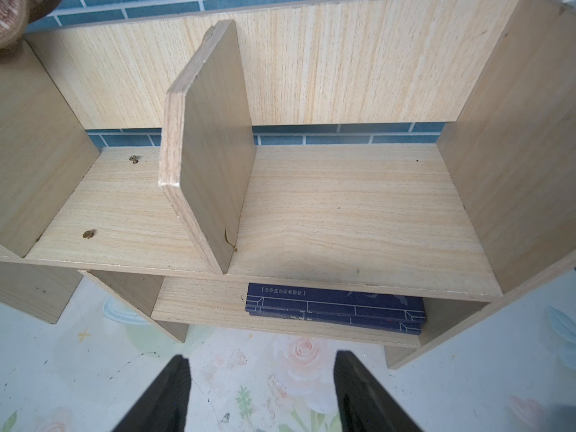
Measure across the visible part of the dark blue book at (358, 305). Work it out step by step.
Physical span ≈ 18.9 cm
Edges: (247, 296), (424, 311)
Span in the image = √((424 − 247)² + (311 − 296)²) = 178 px
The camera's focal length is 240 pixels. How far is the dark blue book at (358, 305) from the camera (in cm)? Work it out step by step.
Distance from the camera = focal length × physical span / span in the image = 240 × 18.9 / 178 = 25.5 cm
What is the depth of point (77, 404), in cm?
37.4
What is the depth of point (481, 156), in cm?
18.3
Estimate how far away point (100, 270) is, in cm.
23.1
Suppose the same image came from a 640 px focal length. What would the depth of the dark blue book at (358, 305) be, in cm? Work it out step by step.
Distance from the camera = focal length × physical span / span in the image = 640 × 18.9 / 178 = 68.0 cm
